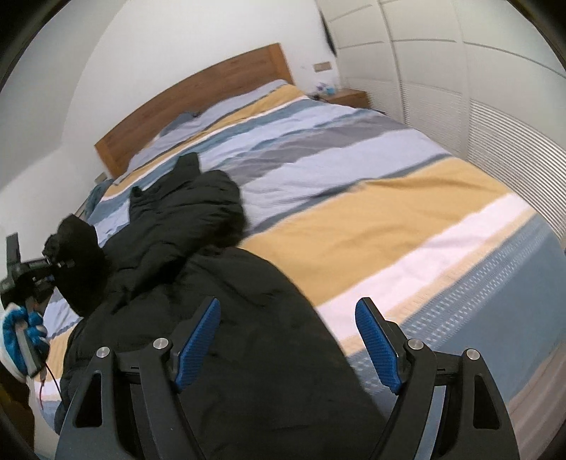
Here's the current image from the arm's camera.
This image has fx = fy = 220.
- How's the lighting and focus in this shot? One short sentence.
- The scene is brightly lit and mostly in clear focus.
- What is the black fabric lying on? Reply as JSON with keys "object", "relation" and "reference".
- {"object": "black fabric", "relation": "on", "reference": "bed"}
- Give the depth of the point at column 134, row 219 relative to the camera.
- From the lens, the point at column 134, row 219 is about 54.7 centimetres away.
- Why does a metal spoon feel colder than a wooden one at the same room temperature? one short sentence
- Metal conducts heat away from your hand faster than wood does.
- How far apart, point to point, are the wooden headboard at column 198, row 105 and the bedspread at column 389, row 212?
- A straight line from the wooden headboard at column 198, row 105 to the bedspread at column 389, row 212 would be 176.4 centimetres long.
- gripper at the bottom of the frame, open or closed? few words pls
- Open, fingers apart
